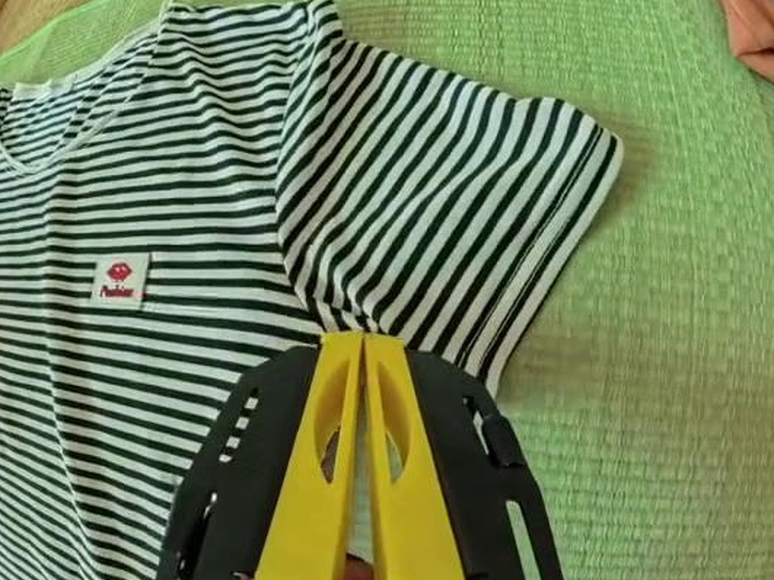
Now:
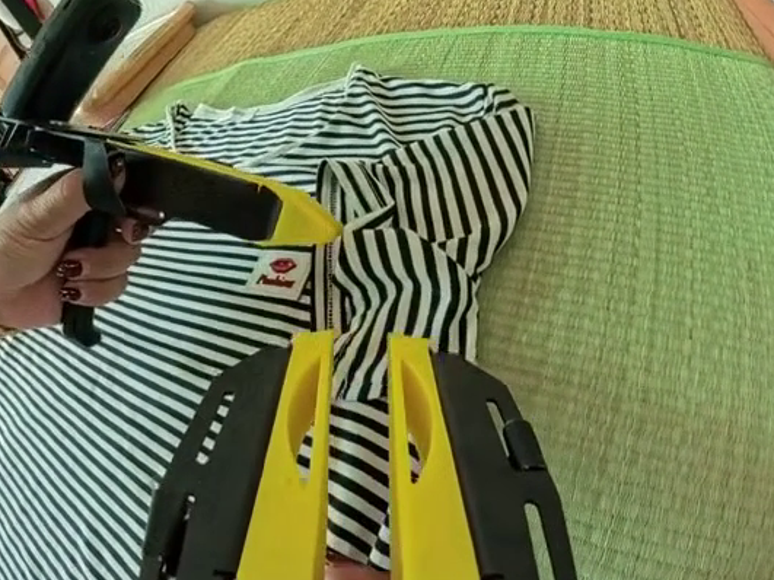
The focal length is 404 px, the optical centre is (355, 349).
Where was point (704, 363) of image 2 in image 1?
[577, 317]
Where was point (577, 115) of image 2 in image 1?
[428, 24]
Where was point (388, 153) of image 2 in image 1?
[208, 107]
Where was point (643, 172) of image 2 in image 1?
[507, 88]
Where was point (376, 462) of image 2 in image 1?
hidden
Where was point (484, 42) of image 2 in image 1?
out of view
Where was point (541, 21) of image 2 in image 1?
out of view
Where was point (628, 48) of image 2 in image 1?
out of view
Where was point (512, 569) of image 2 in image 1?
on the gripper
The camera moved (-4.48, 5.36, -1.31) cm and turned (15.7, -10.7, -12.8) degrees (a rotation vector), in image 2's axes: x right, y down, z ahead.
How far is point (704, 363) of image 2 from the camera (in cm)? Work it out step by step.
Match in image 1: (577, 317)
Lens distortion: too large to triangulate
Depth by eye ~ 16.9 cm
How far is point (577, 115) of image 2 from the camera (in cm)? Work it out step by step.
Match in image 1: (428, 24)
Lens distortion: too large to triangulate
Depth by eye ~ 26.5 cm
